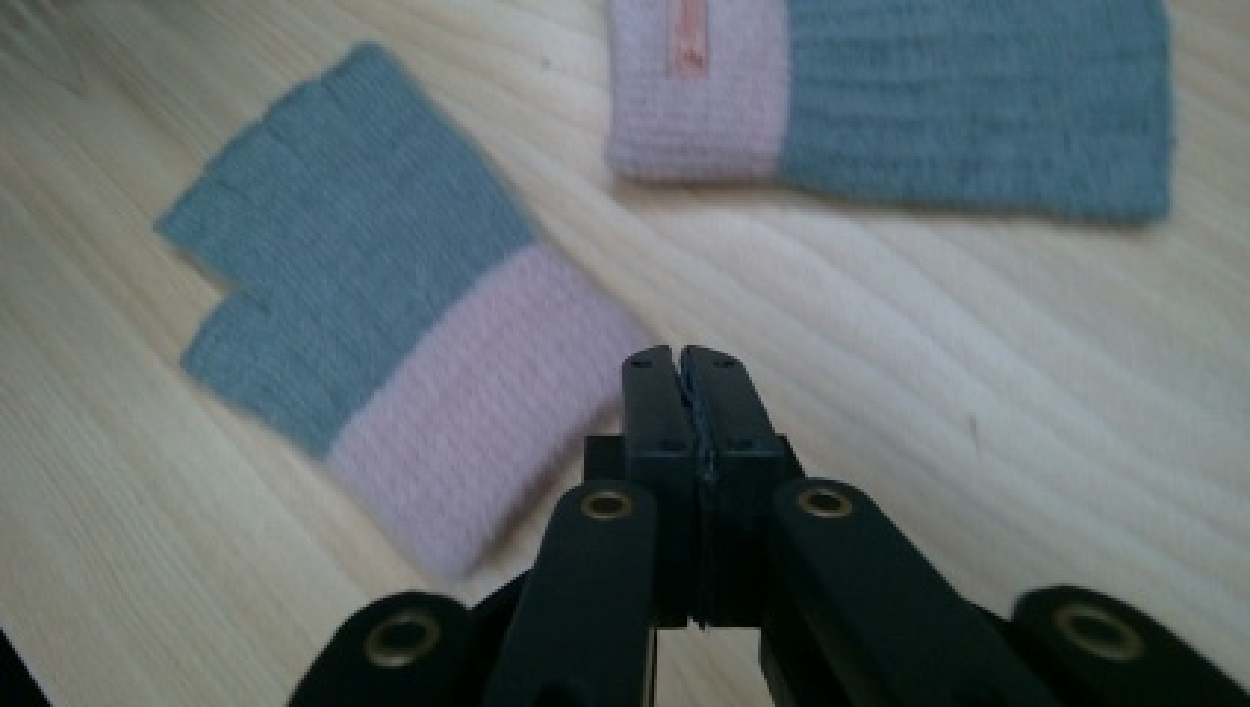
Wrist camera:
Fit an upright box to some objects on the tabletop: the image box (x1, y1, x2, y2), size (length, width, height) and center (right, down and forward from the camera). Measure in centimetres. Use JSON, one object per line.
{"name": "blue and pink glove", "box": [156, 47, 649, 577], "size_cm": [15.4, 10.4, 1.8], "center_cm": [-7.3, -1.6, 18.4]}

